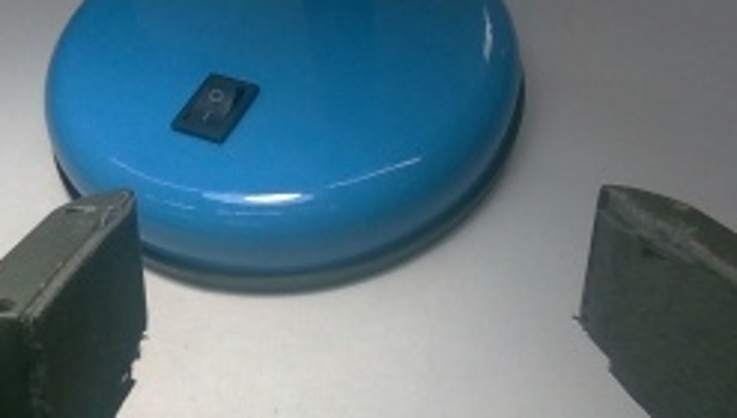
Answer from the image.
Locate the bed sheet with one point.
No bed sheet in view, so I can't say.
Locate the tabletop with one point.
<735, 31>
